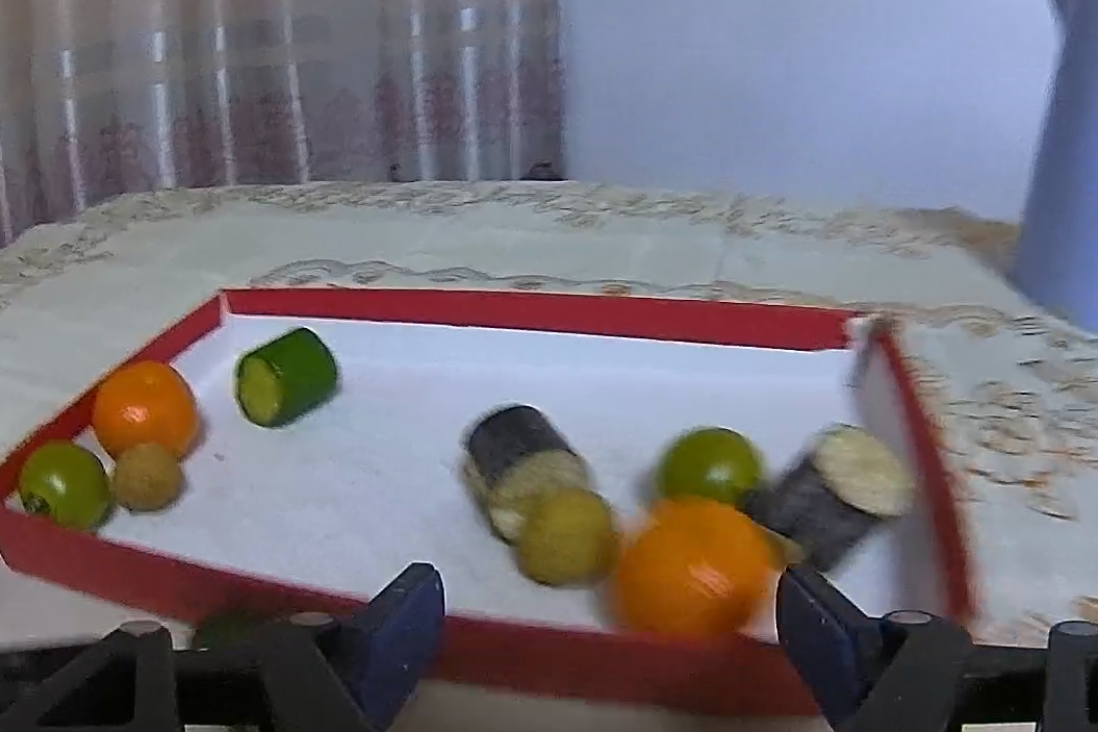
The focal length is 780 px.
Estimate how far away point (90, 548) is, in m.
0.19
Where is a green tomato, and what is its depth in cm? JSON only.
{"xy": [66, 486], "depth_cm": 21.9}
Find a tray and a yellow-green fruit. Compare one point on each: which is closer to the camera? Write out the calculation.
Tray: pixel (303, 514), depth ≈ 25.3 cm
Yellow-green fruit: pixel (568, 537), depth ≈ 21.6 cm
Comparison: 21.6 < 25.3
Closer: yellow-green fruit
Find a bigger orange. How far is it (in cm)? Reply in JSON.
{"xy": [141, 401], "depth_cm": 25.7}
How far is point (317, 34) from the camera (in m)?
0.95
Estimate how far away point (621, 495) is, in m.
0.27
